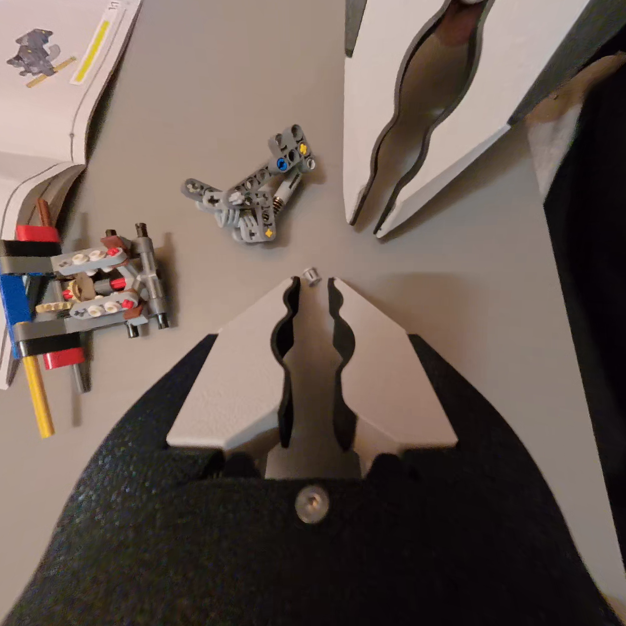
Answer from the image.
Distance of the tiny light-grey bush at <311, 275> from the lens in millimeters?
155

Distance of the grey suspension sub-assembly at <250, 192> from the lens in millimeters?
133

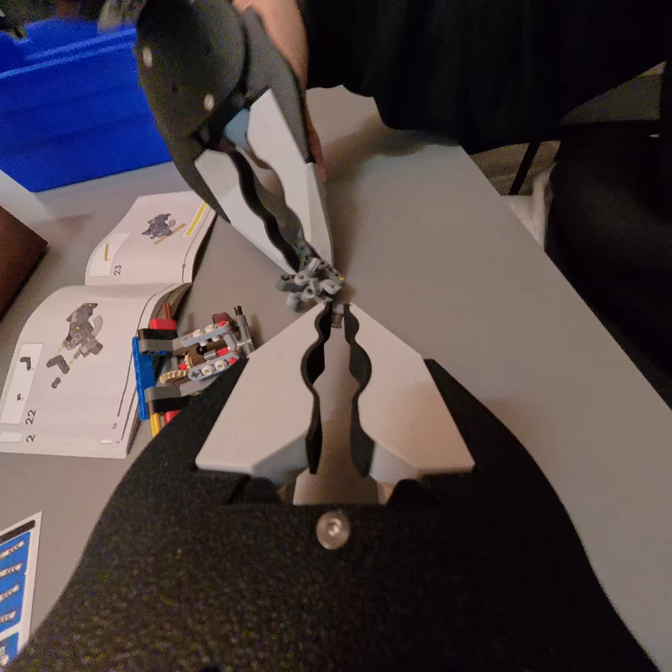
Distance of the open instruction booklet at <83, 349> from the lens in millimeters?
194

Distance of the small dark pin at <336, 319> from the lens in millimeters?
139

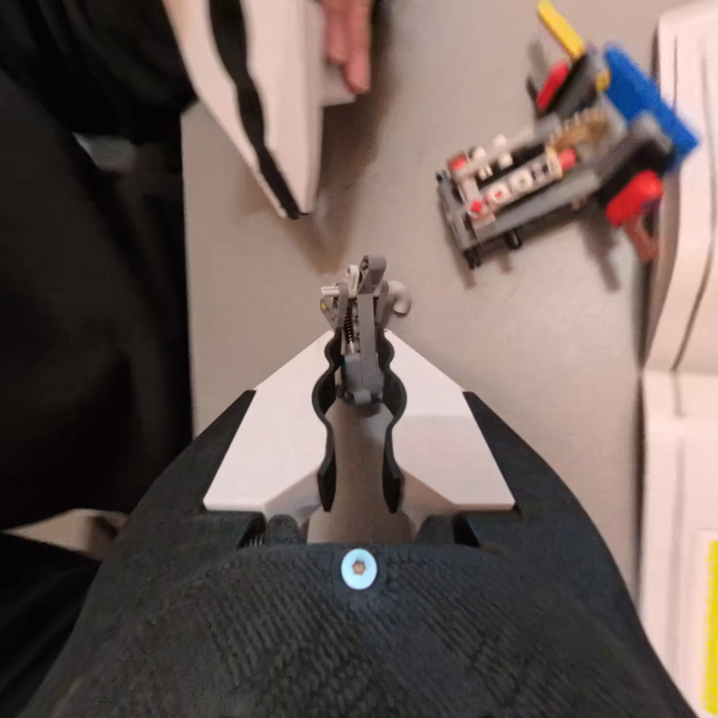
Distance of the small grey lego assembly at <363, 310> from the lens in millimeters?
134

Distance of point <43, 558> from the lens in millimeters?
220

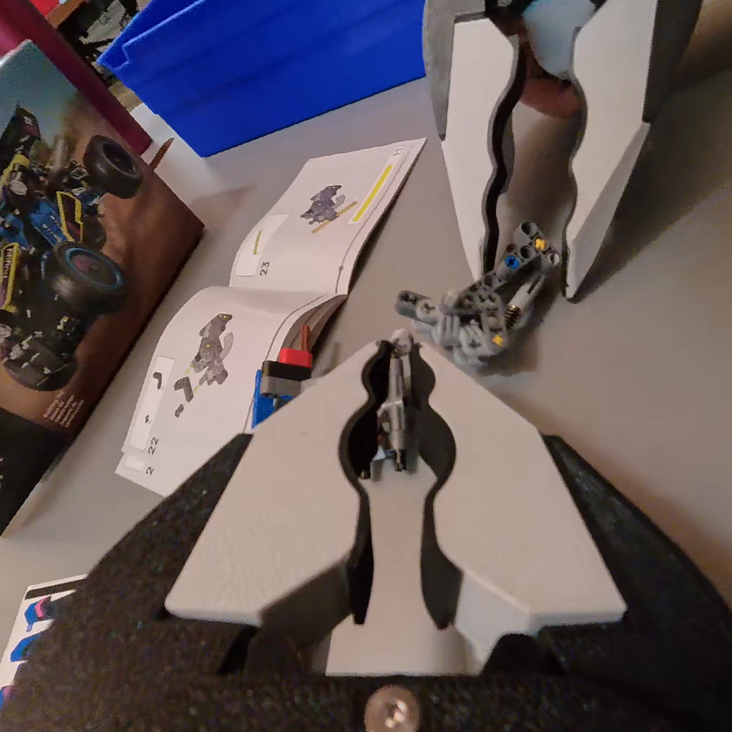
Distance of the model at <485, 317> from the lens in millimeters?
175

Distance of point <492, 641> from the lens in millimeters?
66

